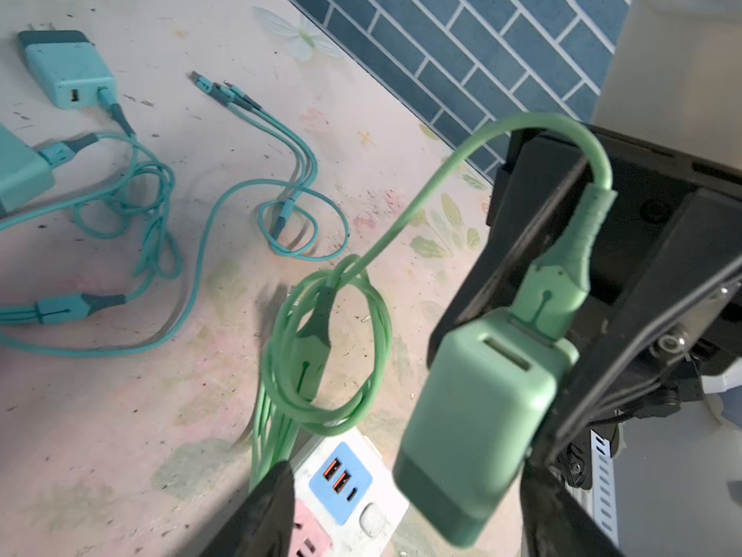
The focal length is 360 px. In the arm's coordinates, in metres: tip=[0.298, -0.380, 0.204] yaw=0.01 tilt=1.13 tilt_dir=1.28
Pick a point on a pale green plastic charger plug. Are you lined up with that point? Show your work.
Pale green plastic charger plug: pixel (482, 416)
Where the gripper would land, going straight down: (400, 474)
Offset right in the picture ≈ 0.004 m
Offset up in the picture ≈ 0.009 m
Picture right, in the arm's axes = (cos(yaw), sin(yaw)) = (cos(0.01), sin(0.01)) = (1.000, 0.010)
Picture up, in the arm's axes = (-sin(yaw), cos(yaw)) = (-0.010, 1.000)
Move = offset right · picture right + offset up · picture up = 0.004 · (1.000, 0.010) + 0.009 · (-0.010, 1.000) = (0.004, 0.009) m
New position = tip + move = (0.298, -0.380) + (0.004, 0.009) = (0.302, -0.371) m
Distance to move = √(0.004² + 0.009²) = 0.010 m
Lined up (within 0.02 m)? 0.010 < 0.02, so yes
